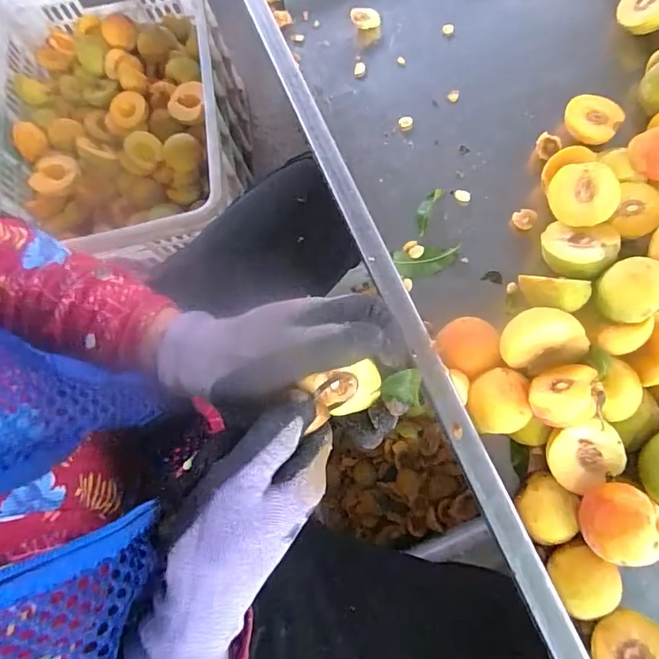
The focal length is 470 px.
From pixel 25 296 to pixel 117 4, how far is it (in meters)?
0.774

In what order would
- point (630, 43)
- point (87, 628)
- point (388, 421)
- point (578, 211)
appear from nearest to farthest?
point (87, 628) → point (388, 421) → point (578, 211) → point (630, 43)

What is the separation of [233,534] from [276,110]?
90.2 centimetres

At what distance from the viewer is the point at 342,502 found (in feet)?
1.891

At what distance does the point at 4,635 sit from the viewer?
0.621 ft

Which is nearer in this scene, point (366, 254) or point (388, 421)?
point (388, 421)

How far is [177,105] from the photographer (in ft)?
2.517

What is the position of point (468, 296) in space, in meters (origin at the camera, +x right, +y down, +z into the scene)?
(0.137, -0.033, 0.437)

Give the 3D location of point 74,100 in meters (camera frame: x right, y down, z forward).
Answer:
(-0.422, -0.390, 0.829)

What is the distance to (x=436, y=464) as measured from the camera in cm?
55.6

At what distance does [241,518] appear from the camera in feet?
0.818

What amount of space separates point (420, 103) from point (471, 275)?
205 mm

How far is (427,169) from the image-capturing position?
0.472 m

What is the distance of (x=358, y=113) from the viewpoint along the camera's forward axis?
19.83 inches

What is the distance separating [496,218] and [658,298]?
16.4 centimetres

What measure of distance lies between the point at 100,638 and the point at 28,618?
33 mm

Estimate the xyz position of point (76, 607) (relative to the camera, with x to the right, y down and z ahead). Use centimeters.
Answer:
(-9.8, 10.9, 20.7)

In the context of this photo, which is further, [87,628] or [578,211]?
[578,211]

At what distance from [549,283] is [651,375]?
0.359 ft

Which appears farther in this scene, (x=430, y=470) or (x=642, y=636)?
(x=430, y=470)

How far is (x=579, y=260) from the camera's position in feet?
1.257

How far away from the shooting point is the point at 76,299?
12.29 inches

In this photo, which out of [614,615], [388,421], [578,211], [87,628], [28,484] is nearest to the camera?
[87,628]
